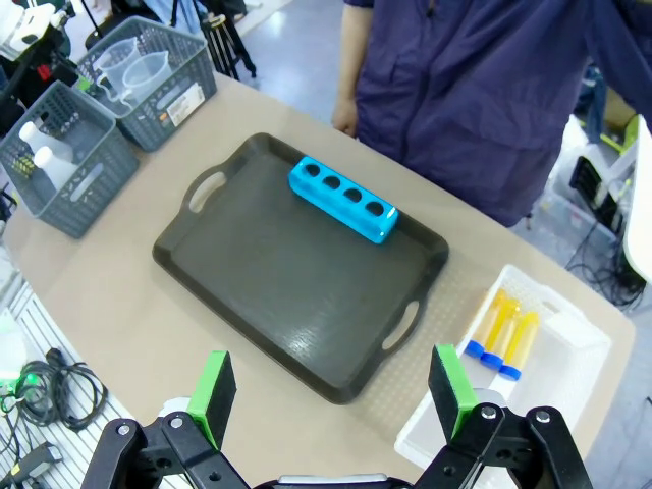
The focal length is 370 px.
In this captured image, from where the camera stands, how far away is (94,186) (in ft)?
1.85

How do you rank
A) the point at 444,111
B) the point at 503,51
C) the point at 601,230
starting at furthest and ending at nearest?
1. the point at 601,230
2. the point at 444,111
3. the point at 503,51

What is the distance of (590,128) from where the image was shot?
1591 millimetres

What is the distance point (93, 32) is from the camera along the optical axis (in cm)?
164.1

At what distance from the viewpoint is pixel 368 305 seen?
1.737 ft

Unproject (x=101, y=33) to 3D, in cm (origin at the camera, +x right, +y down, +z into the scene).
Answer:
(-133.6, -129.2, 162.7)

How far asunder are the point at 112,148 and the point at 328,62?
1.70m

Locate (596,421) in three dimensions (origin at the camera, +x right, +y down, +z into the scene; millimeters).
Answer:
(422, 266, 425)

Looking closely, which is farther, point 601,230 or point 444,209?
point 601,230

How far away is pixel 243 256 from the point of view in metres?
0.56

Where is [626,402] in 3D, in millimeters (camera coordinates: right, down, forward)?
(1377, 699, 1194)

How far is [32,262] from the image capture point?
0.59m

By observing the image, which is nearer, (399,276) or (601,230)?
(399,276)

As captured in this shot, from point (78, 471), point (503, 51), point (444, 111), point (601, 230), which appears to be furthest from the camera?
point (601, 230)

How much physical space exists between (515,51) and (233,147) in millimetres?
494

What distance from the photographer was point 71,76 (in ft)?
1.63

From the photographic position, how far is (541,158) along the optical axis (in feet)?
1.68

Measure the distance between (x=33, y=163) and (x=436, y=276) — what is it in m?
0.89

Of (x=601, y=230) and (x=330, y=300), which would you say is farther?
(x=601, y=230)

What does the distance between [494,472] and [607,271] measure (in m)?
1.45

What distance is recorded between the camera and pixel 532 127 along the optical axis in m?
0.46

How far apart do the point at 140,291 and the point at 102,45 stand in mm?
583

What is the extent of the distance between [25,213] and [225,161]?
511mm
